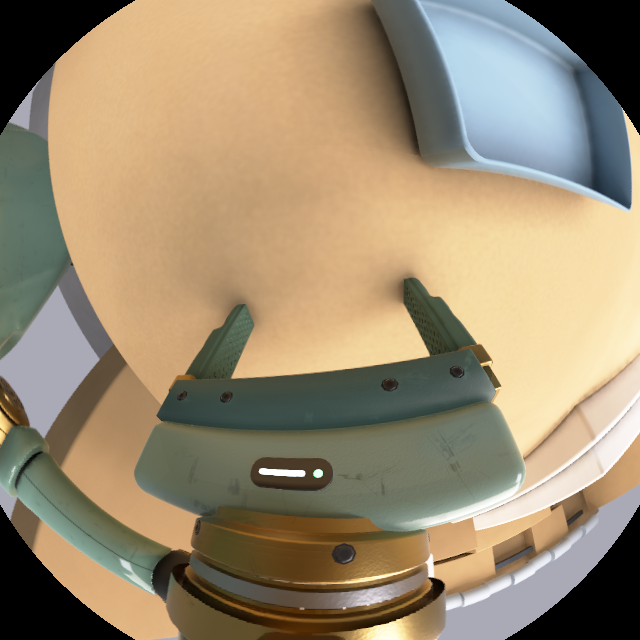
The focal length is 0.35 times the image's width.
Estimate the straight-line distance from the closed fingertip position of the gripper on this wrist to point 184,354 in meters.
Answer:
0.150

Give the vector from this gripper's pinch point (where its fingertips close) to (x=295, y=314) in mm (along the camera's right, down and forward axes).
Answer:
(-20, 8, 7)

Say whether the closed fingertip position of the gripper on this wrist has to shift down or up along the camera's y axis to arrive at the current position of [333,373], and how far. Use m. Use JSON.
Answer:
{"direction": "down", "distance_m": 0.028}

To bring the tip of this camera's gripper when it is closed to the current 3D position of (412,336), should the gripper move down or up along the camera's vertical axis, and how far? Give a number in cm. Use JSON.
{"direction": "down", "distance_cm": 2.5}

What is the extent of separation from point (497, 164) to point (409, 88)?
0.063m

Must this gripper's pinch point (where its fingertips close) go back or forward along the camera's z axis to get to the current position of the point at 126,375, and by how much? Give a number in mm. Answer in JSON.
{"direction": "forward", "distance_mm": 300}

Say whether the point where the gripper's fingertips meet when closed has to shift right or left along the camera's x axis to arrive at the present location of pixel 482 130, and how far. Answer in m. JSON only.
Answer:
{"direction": "right", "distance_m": 0.094}

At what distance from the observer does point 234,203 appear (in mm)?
117

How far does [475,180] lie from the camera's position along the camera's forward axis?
9.7 cm

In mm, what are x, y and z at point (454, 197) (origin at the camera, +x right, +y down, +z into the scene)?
(83, -76, 106)

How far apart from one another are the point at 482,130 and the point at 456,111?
0.218 ft

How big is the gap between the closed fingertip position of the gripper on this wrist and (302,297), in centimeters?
1.5

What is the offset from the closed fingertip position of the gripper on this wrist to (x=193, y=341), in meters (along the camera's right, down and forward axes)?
(-0.119, 0.031, 0.029)

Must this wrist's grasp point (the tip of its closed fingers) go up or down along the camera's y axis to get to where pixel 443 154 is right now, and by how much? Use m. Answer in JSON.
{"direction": "up", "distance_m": 0.061}

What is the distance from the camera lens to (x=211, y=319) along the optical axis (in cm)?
16.6

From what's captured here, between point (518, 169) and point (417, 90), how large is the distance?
0.194 feet

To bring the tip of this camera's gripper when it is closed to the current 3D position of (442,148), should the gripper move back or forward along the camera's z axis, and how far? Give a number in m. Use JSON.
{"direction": "back", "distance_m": 0.087}

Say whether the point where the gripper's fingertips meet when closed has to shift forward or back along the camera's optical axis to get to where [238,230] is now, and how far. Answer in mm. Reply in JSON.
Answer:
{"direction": "back", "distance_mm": 26}

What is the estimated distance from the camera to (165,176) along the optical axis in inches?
4.06

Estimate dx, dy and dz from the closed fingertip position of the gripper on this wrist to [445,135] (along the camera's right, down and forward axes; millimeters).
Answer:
(48, -63, -94)
